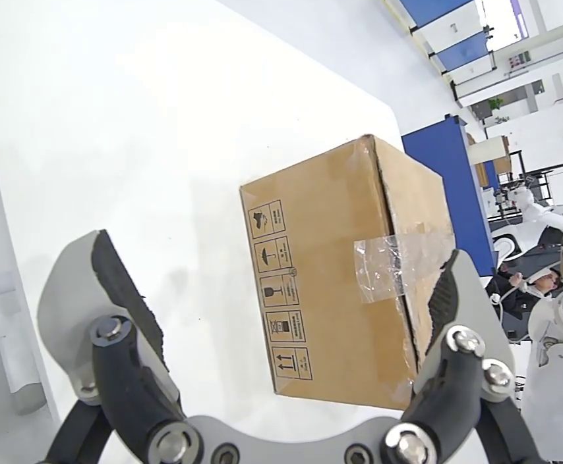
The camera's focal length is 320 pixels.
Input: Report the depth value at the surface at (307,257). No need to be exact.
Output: 31 cm
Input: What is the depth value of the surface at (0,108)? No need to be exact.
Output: 20 cm
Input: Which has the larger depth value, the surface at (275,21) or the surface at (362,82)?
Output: the surface at (362,82)
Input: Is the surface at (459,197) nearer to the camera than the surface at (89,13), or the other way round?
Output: the surface at (89,13)
